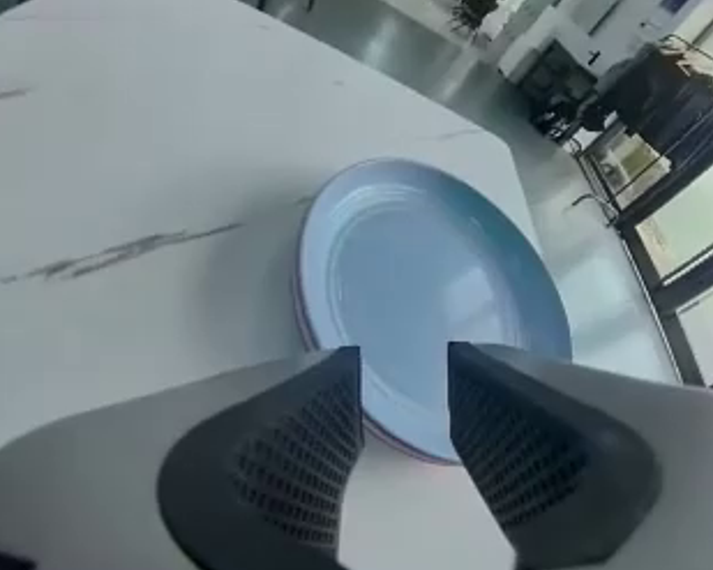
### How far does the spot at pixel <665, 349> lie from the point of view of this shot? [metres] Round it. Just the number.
2.0

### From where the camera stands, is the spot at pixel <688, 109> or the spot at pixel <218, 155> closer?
spot at pixel <218, 155>

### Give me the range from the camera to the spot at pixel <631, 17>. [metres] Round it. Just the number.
2.1

